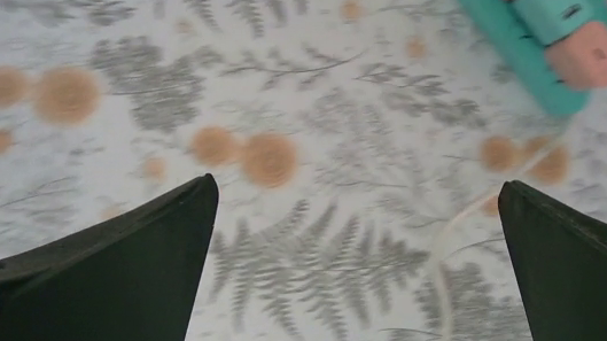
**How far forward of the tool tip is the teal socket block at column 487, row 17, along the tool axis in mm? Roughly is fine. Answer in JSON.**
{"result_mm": 206}

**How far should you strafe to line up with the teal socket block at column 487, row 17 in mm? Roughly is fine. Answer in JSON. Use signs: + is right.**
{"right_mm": 96}

